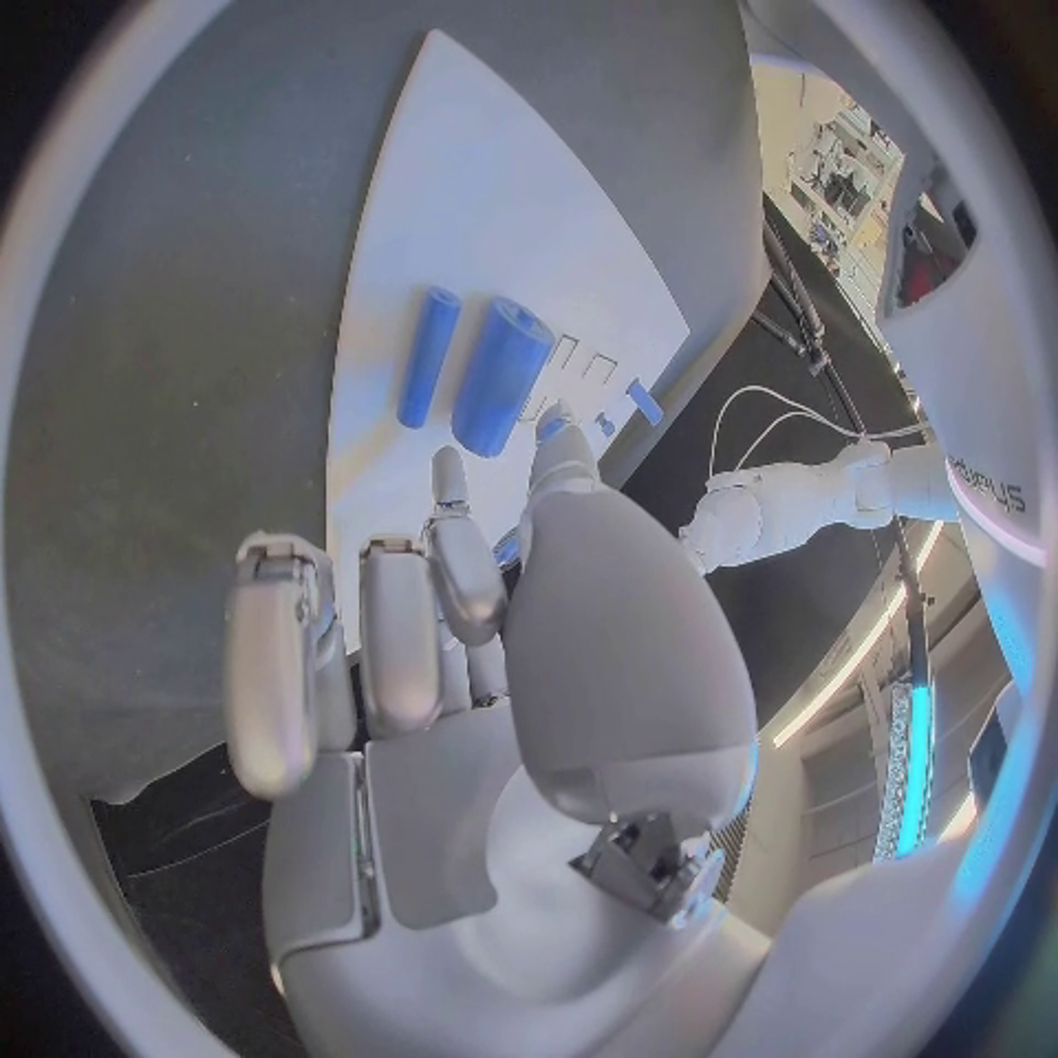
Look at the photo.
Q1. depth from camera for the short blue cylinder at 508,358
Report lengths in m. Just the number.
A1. 0.122

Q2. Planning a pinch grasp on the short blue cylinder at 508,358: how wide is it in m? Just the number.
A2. 0.031

